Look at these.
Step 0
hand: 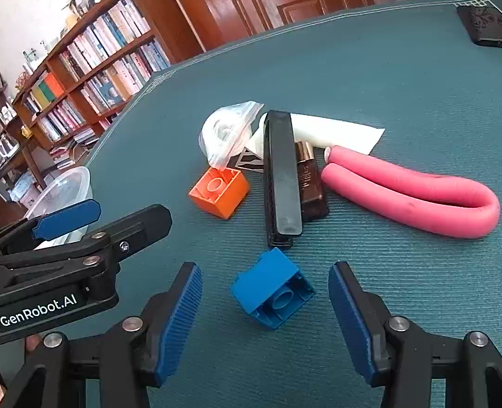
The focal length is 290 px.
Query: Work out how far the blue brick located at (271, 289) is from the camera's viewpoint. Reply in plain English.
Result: The blue brick located at (271, 289) appears at a camera distance of 13 centimetres.
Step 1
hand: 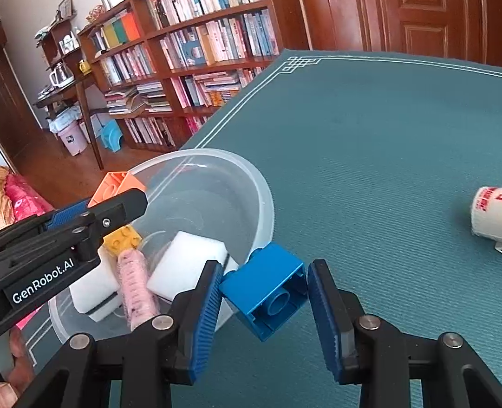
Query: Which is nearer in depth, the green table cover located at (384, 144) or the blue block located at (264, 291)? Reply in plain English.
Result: Comparing the green table cover located at (384, 144) and the blue block located at (264, 291), the smaller distance from the camera belongs to the blue block.
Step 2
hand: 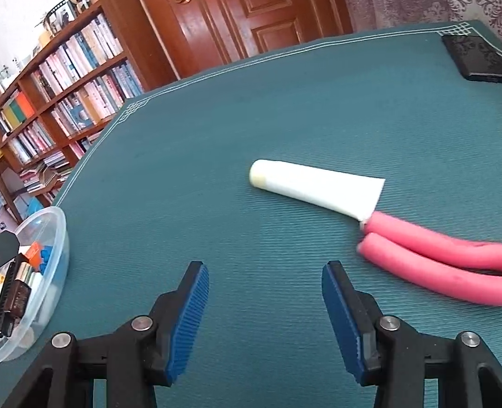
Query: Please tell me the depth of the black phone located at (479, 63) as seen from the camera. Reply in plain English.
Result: The image puts the black phone located at (479, 63) at a depth of 23 centimetres.
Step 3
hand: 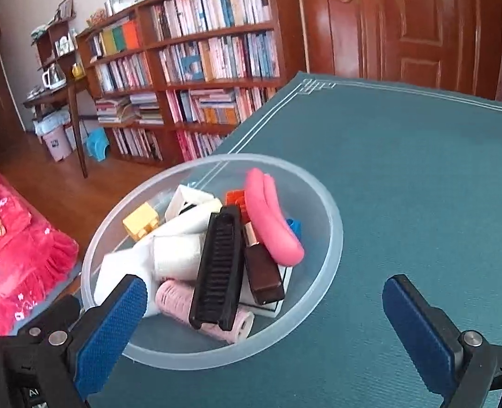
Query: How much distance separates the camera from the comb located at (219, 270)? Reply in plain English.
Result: The image puts the comb located at (219, 270) at a depth of 18 centimetres.
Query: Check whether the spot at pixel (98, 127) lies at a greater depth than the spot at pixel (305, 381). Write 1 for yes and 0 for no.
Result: 1
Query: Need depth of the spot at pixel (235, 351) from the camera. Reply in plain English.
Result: The distance from the camera to the spot at pixel (235, 351) is 15 centimetres.
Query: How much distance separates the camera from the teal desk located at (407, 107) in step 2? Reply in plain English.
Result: The depth at the teal desk located at (407, 107) in step 2 is 24 centimetres.
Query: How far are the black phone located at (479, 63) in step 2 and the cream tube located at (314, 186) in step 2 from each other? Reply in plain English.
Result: In the real scene, the black phone located at (479, 63) in step 2 and the cream tube located at (314, 186) in step 2 are separated by 28 centimetres, point to point.
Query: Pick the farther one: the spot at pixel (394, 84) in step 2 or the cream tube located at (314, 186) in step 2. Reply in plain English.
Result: Between the spot at pixel (394, 84) in step 2 and the cream tube located at (314, 186) in step 2, the one lying at greater depth is the spot at pixel (394, 84) in step 2.
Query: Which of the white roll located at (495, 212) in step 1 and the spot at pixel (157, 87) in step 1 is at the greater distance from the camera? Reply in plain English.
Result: Of the white roll located at (495, 212) in step 1 and the spot at pixel (157, 87) in step 1, the more distant from the viewpoint is the spot at pixel (157, 87) in step 1.
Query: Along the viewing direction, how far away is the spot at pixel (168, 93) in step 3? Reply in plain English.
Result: In camera coordinates, the spot at pixel (168, 93) in step 3 has a depth of 149 centimetres.
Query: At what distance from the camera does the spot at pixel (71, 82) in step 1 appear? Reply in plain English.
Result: The estimated depth of the spot at pixel (71, 82) in step 1 from the camera is 178 centimetres.
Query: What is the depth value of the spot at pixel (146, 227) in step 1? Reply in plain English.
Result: In camera coordinates, the spot at pixel (146, 227) in step 1 has a depth of 28 centimetres.
